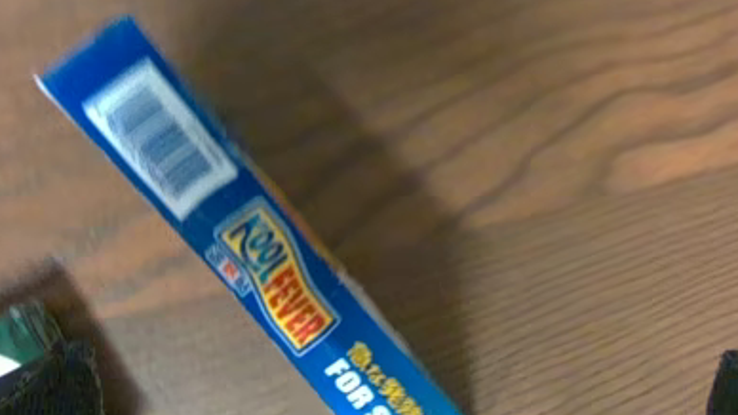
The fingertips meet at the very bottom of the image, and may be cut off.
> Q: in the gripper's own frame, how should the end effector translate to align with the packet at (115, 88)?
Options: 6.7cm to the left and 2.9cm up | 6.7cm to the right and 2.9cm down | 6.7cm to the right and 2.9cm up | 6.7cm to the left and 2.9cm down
6.7cm to the left and 2.9cm up
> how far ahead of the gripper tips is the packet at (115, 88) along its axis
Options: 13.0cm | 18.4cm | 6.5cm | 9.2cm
6.5cm
